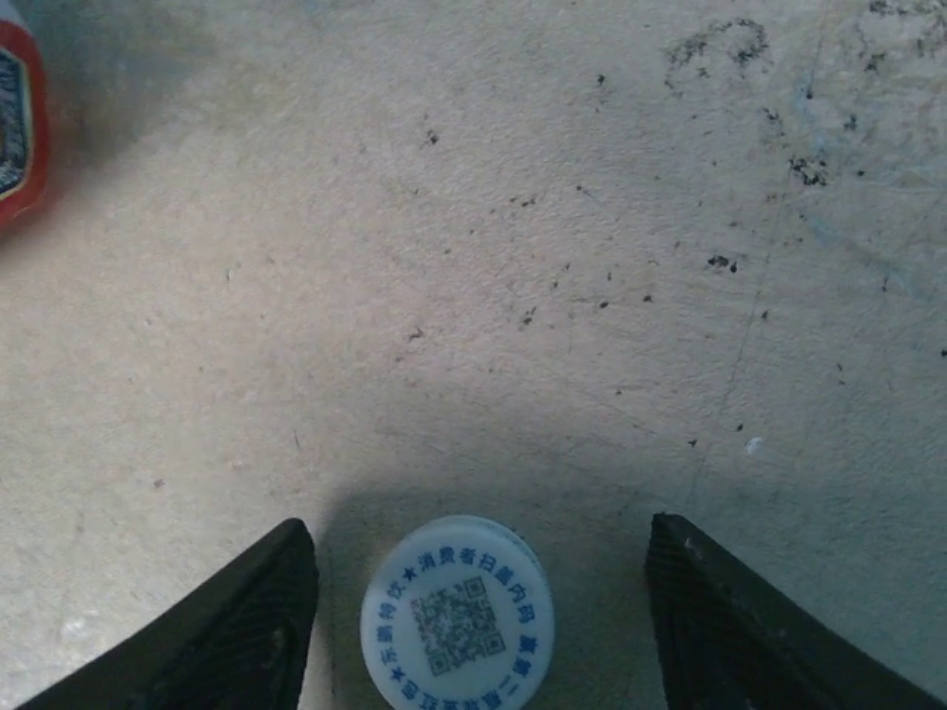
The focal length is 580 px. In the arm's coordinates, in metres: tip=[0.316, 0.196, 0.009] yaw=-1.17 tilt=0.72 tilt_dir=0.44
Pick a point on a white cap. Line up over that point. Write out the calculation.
White cap: pixel (459, 624)
Going straight down, the gripper lands at: (482, 549)
Error right in the picture ≈ -0.003 m
Error up in the picture ≈ -0.011 m
Picture right, in the arm's axes = (cos(yaw), sin(yaw)) = (cos(-1.17), sin(-1.17)) = (0.390, -0.921)
Picture up, in the arm's axes = (-sin(yaw), cos(yaw)) = (0.921, 0.390)
Move = error right × picture right + error up × picture up = -0.003 × (0.390, -0.921) + (-0.011) × (0.921, 0.390) = (-0.011, -0.002) m
Target = tip + move = (0.316, 0.196) + (-0.011, -0.002) = (0.305, 0.194) m
Distance to move = √((-0.011)² + (-0.002)²) = 0.011 m
Lined up to begin with (within 0.02 m)? 0.011 < 0.02, so yes
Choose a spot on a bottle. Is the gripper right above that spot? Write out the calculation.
Bottle: pixel (24, 122)
Going straight down, the gripper lands at: (482, 549)
Error right in the picture ≈ -0.087 m
Error up in the picture ≈ 0.078 m
Picture right, in the arm's axes = (cos(yaw), sin(yaw)) = (cos(-1.17), sin(-1.17)) = (0.390, -0.921)
Picture up, in the arm's axes = (-sin(yaw), cos(yaw)) = (0.921, 0.390)
Move = error right × picture right + error up × picture up = -0.087 × (0.390, -0.921) + 0.078 × (0.921, 0.390) = (0.038, 0.111) m
Target = tip + move = (0.316, 0.196) + (0.038, 0.111) = (0.354, 0.307) m
Distance to move = √(0.038² + 0.111²) = 0.117 m
Lined up (within 0.02 m)? 0.117 ≥ 0.02, so no
